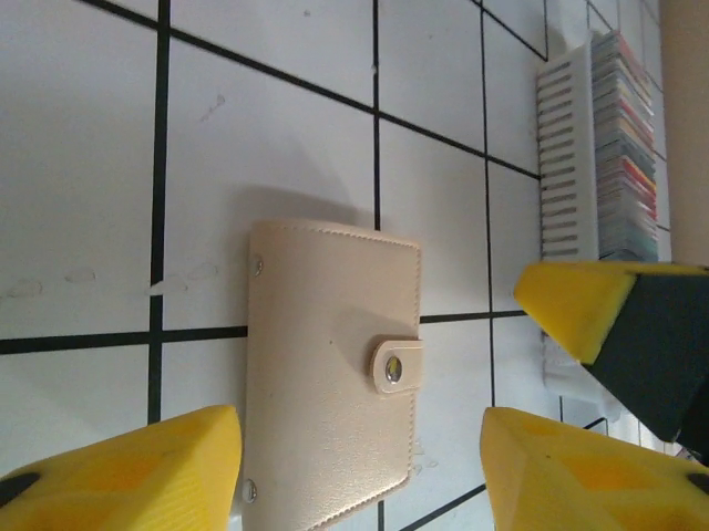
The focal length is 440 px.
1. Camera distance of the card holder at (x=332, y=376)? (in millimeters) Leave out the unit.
151
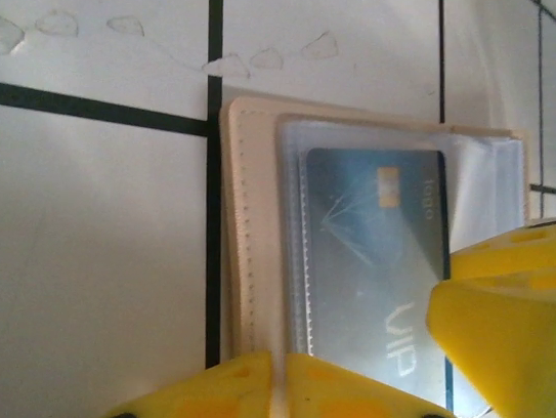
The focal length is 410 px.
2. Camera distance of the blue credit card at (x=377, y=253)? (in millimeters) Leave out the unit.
109
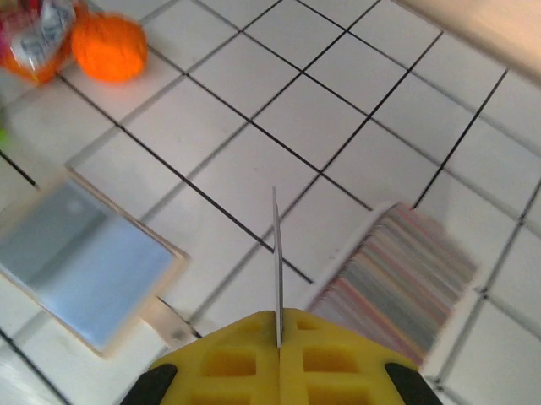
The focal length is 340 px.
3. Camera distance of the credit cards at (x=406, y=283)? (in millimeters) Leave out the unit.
260
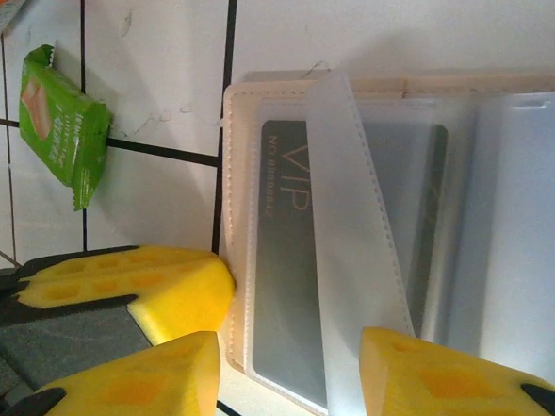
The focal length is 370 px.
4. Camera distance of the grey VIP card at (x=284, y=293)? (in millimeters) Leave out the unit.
118
